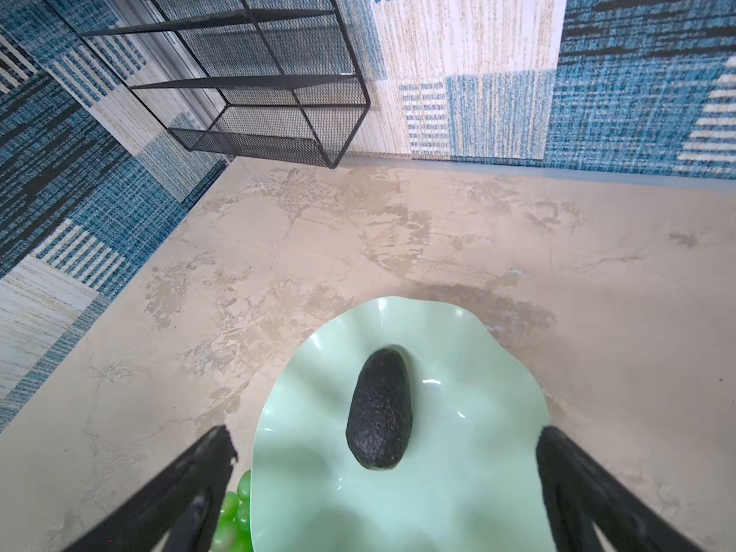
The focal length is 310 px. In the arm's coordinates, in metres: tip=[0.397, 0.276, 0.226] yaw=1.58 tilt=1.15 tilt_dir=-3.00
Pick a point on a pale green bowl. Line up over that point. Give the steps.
Pale green bowl: at (459, 499)
Where the gripper would land: (452, 499)
Offset right in the picture ≈ 0.005 m
Offset up in the picture ≈ 0.001 m
Picture right, in the arm's axes = (cos(yaw), sin(yaw)) = (cos(1.58), sin(1.58)) = (-0.009, 1.000)
Picture up, in the arm's axes = (-sin(yaw), cos(yaw)) = (-1.000, -0.009)
Move = offset right × picture right + offset up × picture up = 0.005 × (-0.009, 1.000) + 0.001 × (-1.000, -0.009) = (-0.001, 0.005) m
New position = tip + move = (0.397, 0.276) + (-0.001, 0.005) = (0.396, 0.281) m
Length of the move = √((-0.001)² + 0.005²) = 0.005 m
Lined up before moving (within 0.02 m)? 0.005 < 0.02, so yes
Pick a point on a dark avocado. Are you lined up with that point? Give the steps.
Dark avocado: at (378, 423)
Where the gripper would land: (452, 499)
Offset right in the picture ≈ -0.049 m
Offset up in the picture ≈ 0.046 m
Picture right, in the arm's axes = (cos(yaw), sin(yaw)) = (cos(1.58), sin(1.58)) = (-0.009, 1.000)
Picture up, in the arm's axes = (-sin(yaw), cos(yaw)) = (-1.000, -0.009)
Move = offset right × picture right + offset up × picture up = -0.049 × (-0.009, 1.000) + 0.046 × (-1.000, -0.009) = (-0.046, -0.049) m
New position = tip + move = (0.397, 0.276) + (-0.046, -0.049) = (0.351, 0.227) m
Length of the move = √((-0.046)² + (-0.049)²) = 0.067 m
Lined up (within 0.02 m)? 0.067 ≥ 0.02, so no
